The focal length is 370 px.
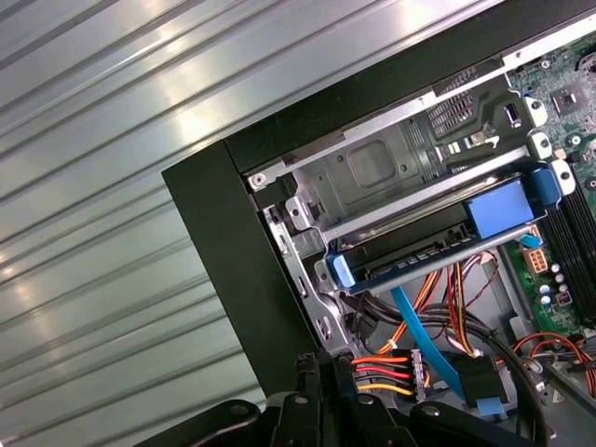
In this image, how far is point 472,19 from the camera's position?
15.8cm

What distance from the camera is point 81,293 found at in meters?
0.39

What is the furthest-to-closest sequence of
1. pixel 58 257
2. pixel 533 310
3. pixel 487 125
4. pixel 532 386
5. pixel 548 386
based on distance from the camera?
pixel 58 257
pixel 533 310
pixel 548 386
pixel 532 386
pixel 487 125

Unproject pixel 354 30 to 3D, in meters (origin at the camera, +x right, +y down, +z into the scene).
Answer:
(0.051, -0.179, 0.330)

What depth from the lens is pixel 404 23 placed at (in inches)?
12.80

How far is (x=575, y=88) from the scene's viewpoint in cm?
29.9

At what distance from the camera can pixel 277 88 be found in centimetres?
34.3

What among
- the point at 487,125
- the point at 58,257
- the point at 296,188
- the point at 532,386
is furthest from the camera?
the point at 58,257

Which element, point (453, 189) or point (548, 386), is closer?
point (453, 189)

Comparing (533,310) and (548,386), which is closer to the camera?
(548,386)

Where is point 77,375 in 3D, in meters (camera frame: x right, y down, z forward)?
(-0.239, 0.161, 0.396)

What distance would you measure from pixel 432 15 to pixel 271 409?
13.64 inches

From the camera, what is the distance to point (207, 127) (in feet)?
1.16

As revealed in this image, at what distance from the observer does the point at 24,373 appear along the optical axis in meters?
0.40

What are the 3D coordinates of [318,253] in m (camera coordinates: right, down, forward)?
(0.012, 0.014, 0.202)

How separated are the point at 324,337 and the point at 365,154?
201 mm

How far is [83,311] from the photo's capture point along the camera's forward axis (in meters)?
0.39

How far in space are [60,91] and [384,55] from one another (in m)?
0.32

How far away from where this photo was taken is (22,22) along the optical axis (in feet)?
1.19

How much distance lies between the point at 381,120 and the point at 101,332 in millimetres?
366

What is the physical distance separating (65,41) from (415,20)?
1.102 ft

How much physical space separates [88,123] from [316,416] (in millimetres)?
379

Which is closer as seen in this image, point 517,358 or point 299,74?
point 517,358
